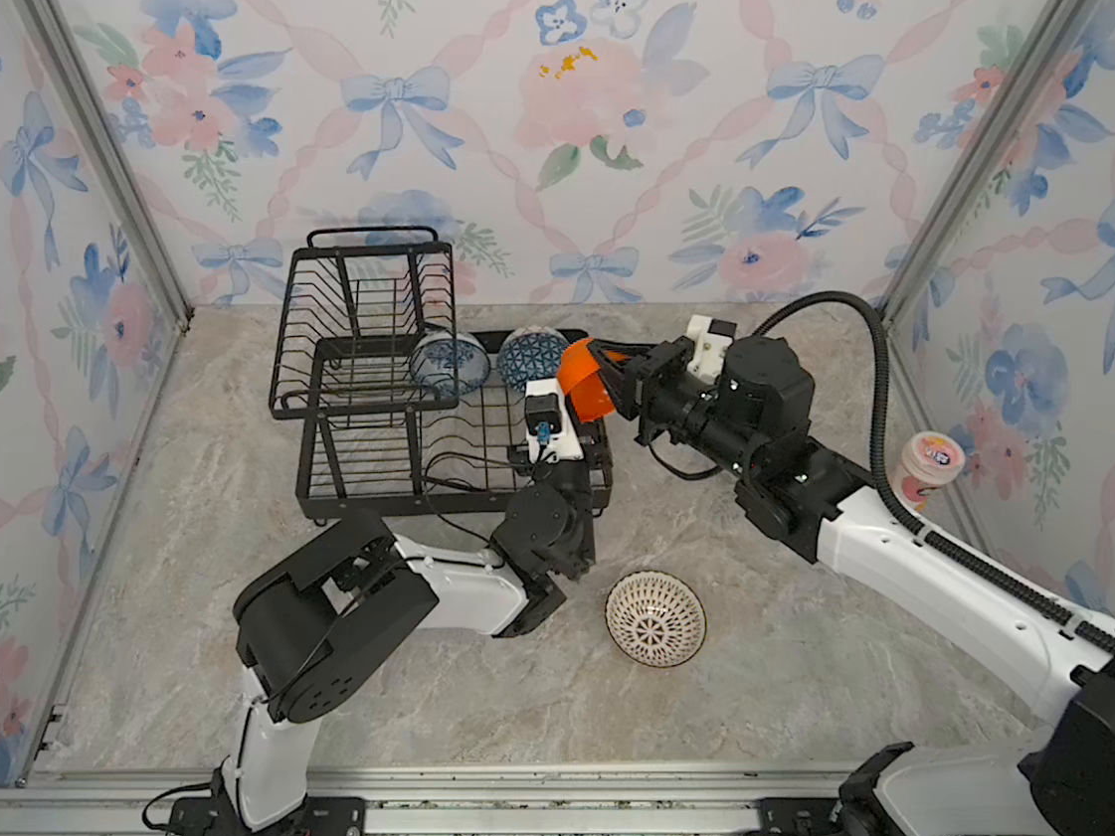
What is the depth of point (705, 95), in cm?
97.6
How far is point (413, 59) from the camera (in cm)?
94.4
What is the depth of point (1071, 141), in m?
0.88
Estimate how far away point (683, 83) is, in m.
0.96
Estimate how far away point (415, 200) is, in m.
1.10
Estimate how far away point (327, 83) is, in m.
0.96
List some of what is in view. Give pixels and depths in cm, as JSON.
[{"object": "blue floral bowl", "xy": [448, 364], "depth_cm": 111.4}, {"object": "pink yogurt cup", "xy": [932, 458], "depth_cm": 91.9}]
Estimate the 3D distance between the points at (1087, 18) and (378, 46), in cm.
82.9
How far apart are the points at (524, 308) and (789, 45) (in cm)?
53.0
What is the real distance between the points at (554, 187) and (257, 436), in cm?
56.3
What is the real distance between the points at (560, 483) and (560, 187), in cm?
52.3
